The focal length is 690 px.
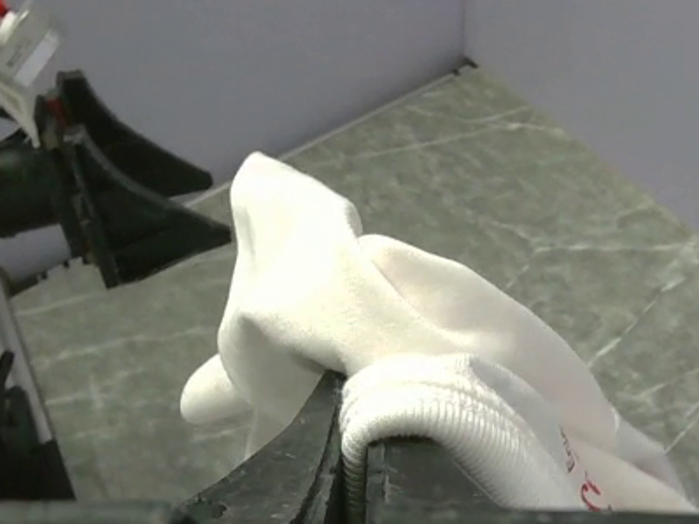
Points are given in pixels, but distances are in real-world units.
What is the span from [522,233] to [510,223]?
0.071ft

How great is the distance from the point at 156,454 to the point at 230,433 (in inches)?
2.95

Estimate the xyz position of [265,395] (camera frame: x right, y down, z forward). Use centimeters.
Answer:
(-1.8, 2.9, 15.2)

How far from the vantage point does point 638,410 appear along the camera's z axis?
2.073 feet

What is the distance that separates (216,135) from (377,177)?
0.219 metres

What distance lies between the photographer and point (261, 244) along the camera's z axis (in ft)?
0.535

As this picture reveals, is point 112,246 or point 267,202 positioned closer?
point 267,202

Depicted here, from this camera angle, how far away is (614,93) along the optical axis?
0.790 meters

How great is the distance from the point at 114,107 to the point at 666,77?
2.018ft

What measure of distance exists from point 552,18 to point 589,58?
7.2 cm

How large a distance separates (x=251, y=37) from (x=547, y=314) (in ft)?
1.591

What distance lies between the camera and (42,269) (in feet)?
2.991

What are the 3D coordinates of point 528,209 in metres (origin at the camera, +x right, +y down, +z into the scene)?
(0.213, -0.062, 0.815)

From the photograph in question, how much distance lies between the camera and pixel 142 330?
787mm

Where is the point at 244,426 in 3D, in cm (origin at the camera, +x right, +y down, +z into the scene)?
(-10.4, 16.4, 68.4)

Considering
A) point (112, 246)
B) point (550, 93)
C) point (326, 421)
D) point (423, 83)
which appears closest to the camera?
point (326, 421)

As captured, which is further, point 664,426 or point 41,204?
point 664,426

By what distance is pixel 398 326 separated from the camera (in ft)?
0.417

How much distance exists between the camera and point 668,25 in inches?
26.78

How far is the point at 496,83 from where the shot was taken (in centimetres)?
97.5

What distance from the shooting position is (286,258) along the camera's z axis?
148 mm

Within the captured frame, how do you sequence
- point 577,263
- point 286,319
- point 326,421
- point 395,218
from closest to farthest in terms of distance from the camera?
point 326,421 < point 286,319 < point 577,263 < point 395,218

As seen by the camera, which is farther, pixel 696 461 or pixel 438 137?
pixel 438 137
